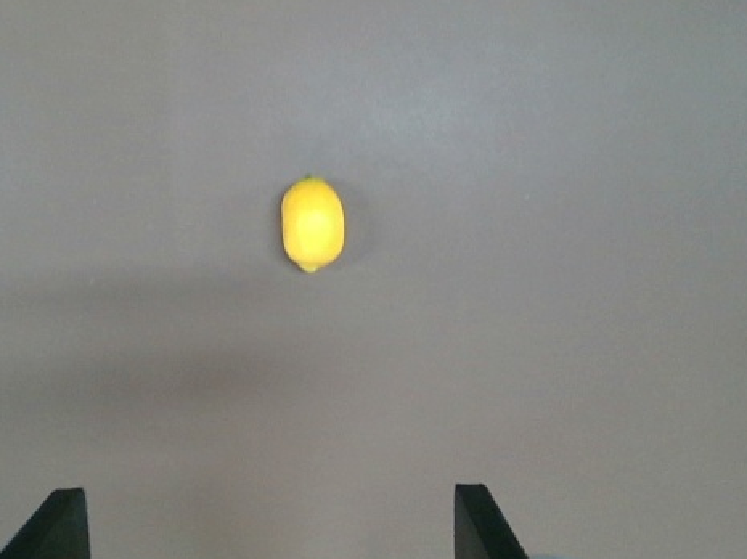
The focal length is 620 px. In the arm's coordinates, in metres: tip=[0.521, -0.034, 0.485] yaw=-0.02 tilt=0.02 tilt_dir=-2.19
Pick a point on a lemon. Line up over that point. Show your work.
Lemon: at (310, 208)
Where the gripper would land: (301, 271)
Gap right in the picture ≈ 0.011 m
Gap up in the picture ≈ 0.063 m
Picture right, in the arm's axes = (cos(yaw), sin(yaw)) = (cos(-0.02), sin(-0.02)) = (1.000, -0.020)
Picture up, in the arm's axes = (-sin(yaw), cos(yaw)) = (0.020, 1.000)
Move = gap right · picture right + gap up · picture up = 0.011 · (1.000, -0.020) + 0.063 · (0.020, 1.000) = (0.012, 0.063) m
Target = tip + move = (0.521, -0.034) + (0.012, 0.063) = (0.533, 0.029) m
Length of the move = √(0.012² + 0.063²) = 0.064 m
Lined up before the move (within 0.02 m)? 0.064 ≥ 0.02, so no
